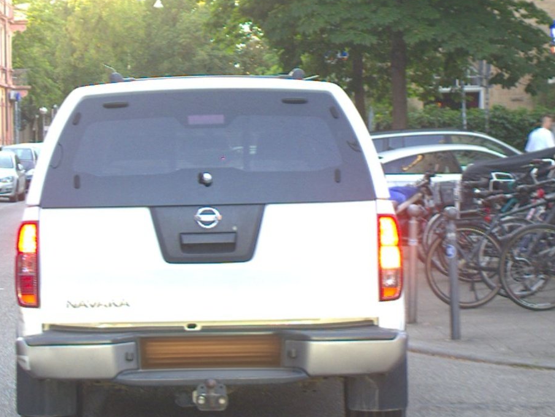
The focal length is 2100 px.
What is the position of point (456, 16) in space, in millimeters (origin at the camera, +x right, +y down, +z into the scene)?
(2891, -3081, 34085)

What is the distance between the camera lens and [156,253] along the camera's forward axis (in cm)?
906

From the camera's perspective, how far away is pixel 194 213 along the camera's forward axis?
911 centimetres

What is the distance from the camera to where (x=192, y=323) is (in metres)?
9.08

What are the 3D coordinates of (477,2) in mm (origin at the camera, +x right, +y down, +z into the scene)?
(3299, -3380, 34898)

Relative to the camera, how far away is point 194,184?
9107 mm

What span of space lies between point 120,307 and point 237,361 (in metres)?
0.56

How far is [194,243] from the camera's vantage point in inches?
356

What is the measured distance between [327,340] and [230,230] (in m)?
0.63

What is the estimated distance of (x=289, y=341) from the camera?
9.19 meters

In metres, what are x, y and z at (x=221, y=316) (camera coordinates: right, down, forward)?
(-0.24, 0.46, 9.06)

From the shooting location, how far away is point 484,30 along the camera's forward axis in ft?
114

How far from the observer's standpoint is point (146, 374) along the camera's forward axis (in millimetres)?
9042

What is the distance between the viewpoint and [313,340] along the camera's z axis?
359 inches

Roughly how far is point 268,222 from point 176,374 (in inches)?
30.1
